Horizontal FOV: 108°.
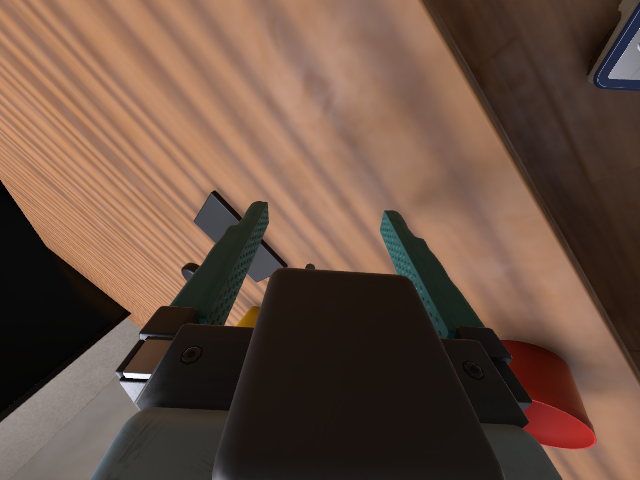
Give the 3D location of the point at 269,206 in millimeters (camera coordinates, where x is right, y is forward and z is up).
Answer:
(-55, 255, 36)

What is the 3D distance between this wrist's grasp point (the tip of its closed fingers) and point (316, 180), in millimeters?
52

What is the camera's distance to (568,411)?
168 millimetres

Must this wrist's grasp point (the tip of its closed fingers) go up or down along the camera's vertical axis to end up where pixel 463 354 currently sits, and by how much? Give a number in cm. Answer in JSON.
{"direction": "down", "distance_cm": 4.6}

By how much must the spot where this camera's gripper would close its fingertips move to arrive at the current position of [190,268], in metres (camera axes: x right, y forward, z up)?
(-0.148, 0.093, -0.048)

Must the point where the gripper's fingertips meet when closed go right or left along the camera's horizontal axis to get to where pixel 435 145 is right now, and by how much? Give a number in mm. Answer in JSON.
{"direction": "right", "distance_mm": 69}

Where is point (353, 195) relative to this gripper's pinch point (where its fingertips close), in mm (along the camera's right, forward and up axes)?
(24, 30, 21)

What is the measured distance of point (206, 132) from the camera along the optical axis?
0.230 meters

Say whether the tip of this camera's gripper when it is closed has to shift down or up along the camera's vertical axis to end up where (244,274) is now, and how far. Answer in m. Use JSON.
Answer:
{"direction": "down", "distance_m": 0.034}

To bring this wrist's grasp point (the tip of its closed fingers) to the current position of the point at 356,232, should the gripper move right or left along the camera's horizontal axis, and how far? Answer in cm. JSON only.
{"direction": "right", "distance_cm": 3.1}

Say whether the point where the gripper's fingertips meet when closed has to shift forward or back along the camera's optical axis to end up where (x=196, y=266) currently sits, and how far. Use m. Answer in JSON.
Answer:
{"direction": "forward", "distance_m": 0.095}

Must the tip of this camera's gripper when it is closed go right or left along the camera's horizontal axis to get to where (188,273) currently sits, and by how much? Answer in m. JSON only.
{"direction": "left", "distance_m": 0.152}

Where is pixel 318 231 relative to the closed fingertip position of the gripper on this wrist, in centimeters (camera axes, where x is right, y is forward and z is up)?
(-0.5, 7.6, -0.8)

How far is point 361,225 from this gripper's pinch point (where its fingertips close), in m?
0.057

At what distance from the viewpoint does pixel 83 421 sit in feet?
11.671

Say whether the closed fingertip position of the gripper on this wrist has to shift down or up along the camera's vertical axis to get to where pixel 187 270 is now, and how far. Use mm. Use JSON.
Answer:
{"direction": "down", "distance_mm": 51}

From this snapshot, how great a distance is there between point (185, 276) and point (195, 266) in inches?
1.02

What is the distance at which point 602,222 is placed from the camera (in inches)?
29.64

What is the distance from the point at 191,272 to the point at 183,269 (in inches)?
0.54
